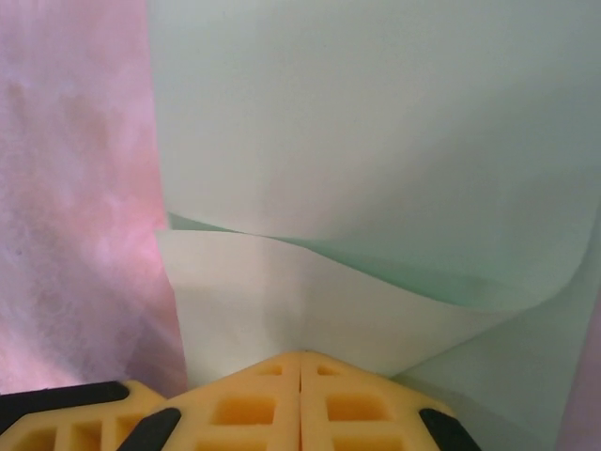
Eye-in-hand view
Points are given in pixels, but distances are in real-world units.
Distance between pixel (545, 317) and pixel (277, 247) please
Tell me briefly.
That's roughly 5.2 cm.
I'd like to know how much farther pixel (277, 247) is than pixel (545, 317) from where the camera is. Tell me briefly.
Around 2.2 cm, I think.
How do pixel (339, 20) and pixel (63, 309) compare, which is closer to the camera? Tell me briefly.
Pixel (339, 20) is closer.
